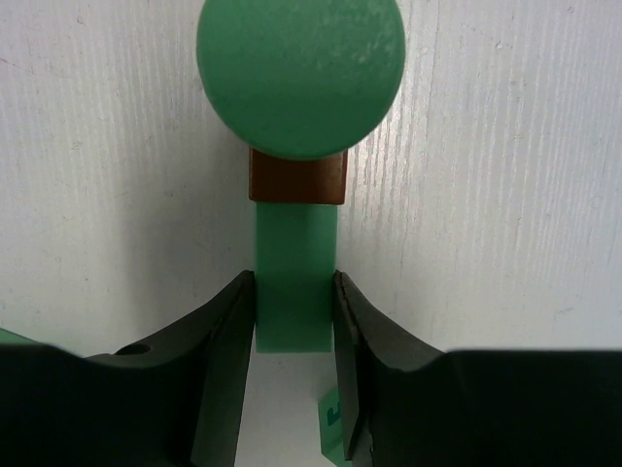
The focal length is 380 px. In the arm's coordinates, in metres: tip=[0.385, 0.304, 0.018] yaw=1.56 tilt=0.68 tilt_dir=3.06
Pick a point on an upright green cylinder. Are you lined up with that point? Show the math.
Upright green cylinder: pixel (300, 73)
Going straight down, the gripper lands at: (295, 281)
Gap right in the picture ≈ -0.001 m
Gap up in the picture ≈ 0.058 m
Picture right, in the arm's axes = (cos(yaw), sin(yaw)) = (cos(1.56), sin(1.56)) = (0.011, 1.000)
Picture up, in the arm's axes = (-sin(yaw), cos(yaw)) = (-1.000, 0.011)
Move = gap right × picture right + gap up × picture up = -0.001 × (0.011, 1.000) + 0.058 × (-1.000, 0.011) = (-0.058, 0.000) m
Target = tip + move = (0.385, 0.304) + (-0.058, 0.000) = (0.327, 0.304) m
Distance to move = √((-0.058)² + 0.000²) = 0.058 m
Lined up (within 0.02 m)? 0.058 ≥ 0.02, so no
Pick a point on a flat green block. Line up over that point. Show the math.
Flat green block: pixel (293, 243)
Going straight down, the gripper lands at: (295, 281)
Gap right in the picture ≈ 0.000 m
Gap up in the picture ≈ 0.018 m
Picture right, in the arm's axes = (cos(yaw), sin(yaw)) = (cos(1.56), sin(1.56)) = (0.011, 1.000)
Picture up, in the arm's axes = (-sin(yaw), cos(yaw)) = (-1.000, 0.011)
Move = gap right × picture right + gap up × picture up = 0.000 × (0.011, 1.000) + 0.018 × (-1.000, 0.011) = (-0.018, 0.000) m
Target = tip + move = (0.385, 0.304) + (-0.018, 0.000) = (0.367, 0.304) m
Distance to move = √((-0.018)² + 0.000²) = 0.018 m
Lined up before moving (within 0.02 m)? 0.018 < 0.02, so yes
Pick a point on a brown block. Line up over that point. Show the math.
Brown block: pixel (297, 177)
Going straight down, the gripper lands at: (295, 281)
Gap right in the picture ≈ 0.001 m
Gap up in the picture ≈ 0.042 m
Picture right, in the arm's axes = (cos(yaw), sin(yaw)) = (cos(1.56), sin(1.56)) = (0.011, 1.000)
Picture up, in the arm's axes = (-sin(yaw), cos(yaw)) = (-1.000, 0.011)
Move = gap right × picture right + gap up × picture up = 0.001 × (0.011, 1.000) + 0.042 × (-1.000, 0.011) = (-0.042, 0.001) m
Target = tip + move = (0.385, 0.304) + (-0.042, 0.001) = (0.343, 0.305) m
Distance to move = √((-0.042)² + 0.001²) = 0.042 m
Lined up before moving (within 0.02 m)? 0.042 ≥ 0.02, so no
